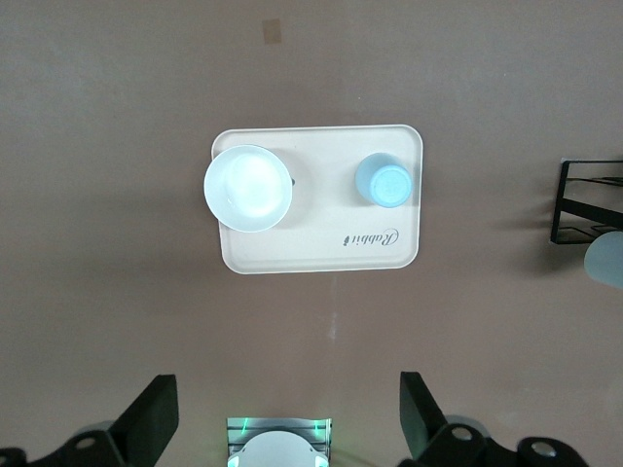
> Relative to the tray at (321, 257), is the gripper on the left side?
Yes.
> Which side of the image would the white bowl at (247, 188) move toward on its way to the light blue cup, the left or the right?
right
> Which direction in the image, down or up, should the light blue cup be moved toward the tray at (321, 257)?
down
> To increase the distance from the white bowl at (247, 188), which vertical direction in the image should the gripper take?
down
